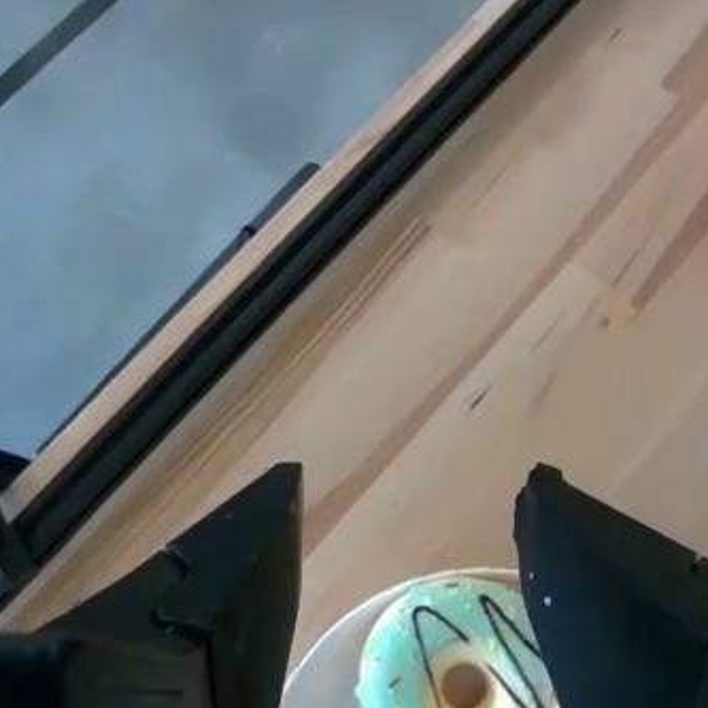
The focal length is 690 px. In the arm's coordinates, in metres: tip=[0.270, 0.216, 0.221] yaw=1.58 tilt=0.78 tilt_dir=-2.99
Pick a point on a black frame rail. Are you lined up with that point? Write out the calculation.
Black frame rail: at (309, 271)
Going straight down, the gripper lands at: (449, 612)
Error right in the image ≈ -0.065 m
Error up in the image ≈ 0.179 m
Image right, in the arm's axes = (cos(yaw), sin(yaw)) = (cos(1.58), sin(1.58)) = (-0.009, 1.000)
Image up, in the arm's axes = (-sin(yaw), cos(yaw)) = (-1.000, -0.009)
Move = error right × image right + error up × image up = -0.065 × (-0.009, 1.000) + 0.179 × (-1.000, -0.009) = (-0.178, -0.067) m
Target = tip + move = (0.270, 0.216) + (-0.178, -0.067) = (0.092, 0.149) m
Length of the move = √((-0.178)² + (-0.067)²) = 0.190 m
Lined up (within 0.02 m)? 0.190 ≥ 0.02, so no
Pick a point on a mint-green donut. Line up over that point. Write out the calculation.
Mint-green donut: at (458, 679)
Going straight down, the gripper lands at: (449, 612)
Error right in the image ≈ 0.002 m
Error up in the image ≈ -0.025 m
Image right, in the arm's axes = (cos(yaw), sin(yaw)) = (cos(1.58), sin(1.58)) = (-0.009, 1.000)
Image up, in the arm's axes = (-sin(yaw), cos(yaw)) = (-1.000, -0.009)
Move = error right × image right + error up × image up = 0.002 × (-0.009, 1.000) + (-0.025) × (-1.000, -0.009) = (0.025, 0.002) m
Target = tip + move = (0.270, 0.216) + (0.025, 0.002) = (0.295, 0.218) m
Length of the move = √(0.025² + 0.002²) = 0.025 m
Lined up to begin with (within 0.02 m)? 0.025 ≥ 0.02, so no
